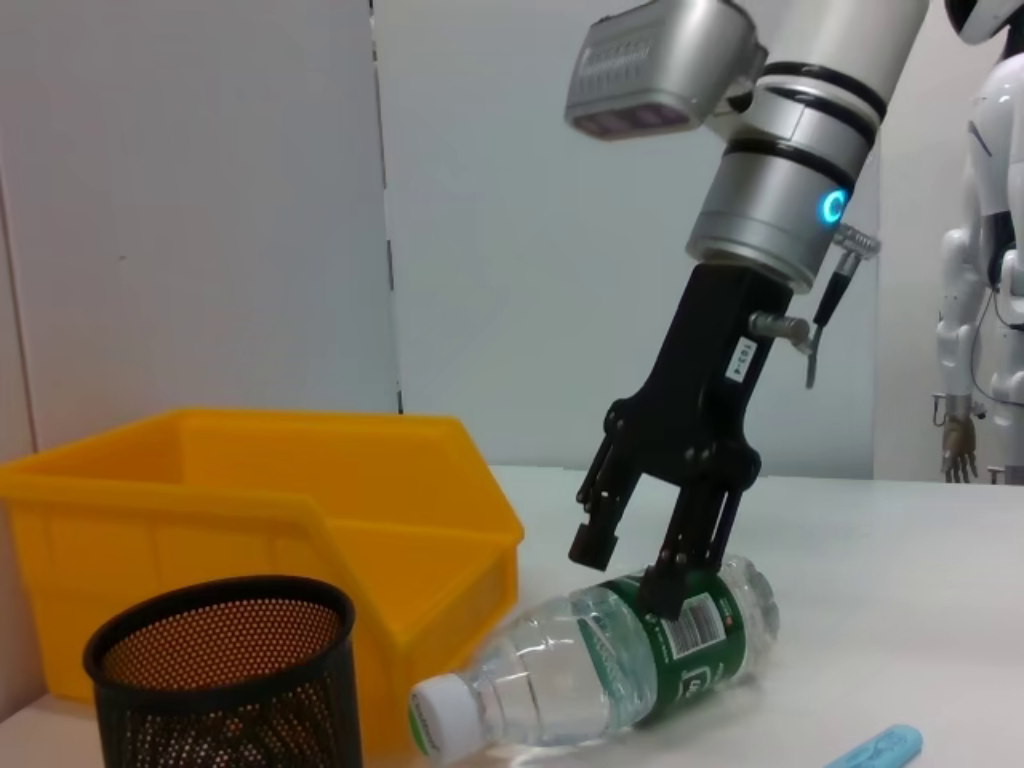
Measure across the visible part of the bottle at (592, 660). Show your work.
Actual size ≈ 6.0 cm
Edge pixels: (572, 592), (614, 733)
Size in pixels = √((614 - 572)² + (733 - 592)²) = 147 px
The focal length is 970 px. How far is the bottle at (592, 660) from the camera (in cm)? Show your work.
Distance from the camera = focal length · actual size / size in pixels = 970 · 6.0 / 147 = 39.6 cm
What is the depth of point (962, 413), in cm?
224.3
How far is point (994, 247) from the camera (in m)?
1.947
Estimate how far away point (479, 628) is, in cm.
48.7
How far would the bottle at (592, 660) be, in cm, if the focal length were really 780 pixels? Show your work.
Distance from the camera = focal length · actual size / size in pixels = 780 · 6.0 / 147 = 31.8 cm
